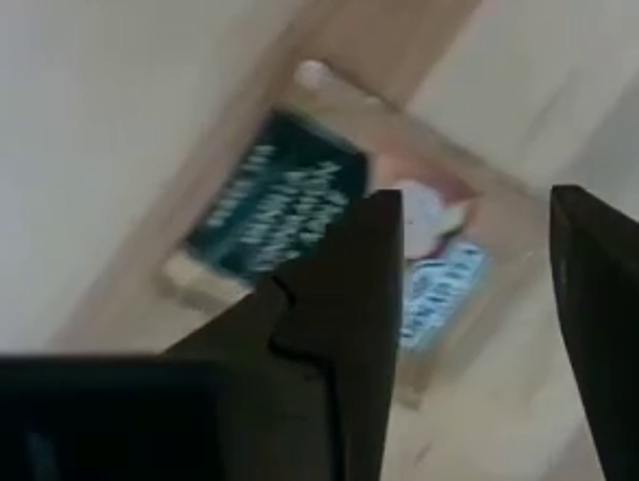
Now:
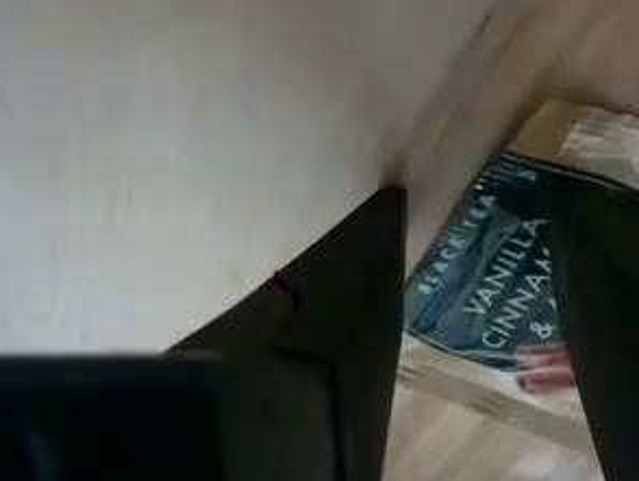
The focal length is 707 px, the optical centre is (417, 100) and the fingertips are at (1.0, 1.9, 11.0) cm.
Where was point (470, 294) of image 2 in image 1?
[246, 228]
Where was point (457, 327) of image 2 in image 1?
[233, 255]
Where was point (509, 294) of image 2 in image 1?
[277, 229]
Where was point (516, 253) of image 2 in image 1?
[284, 197]
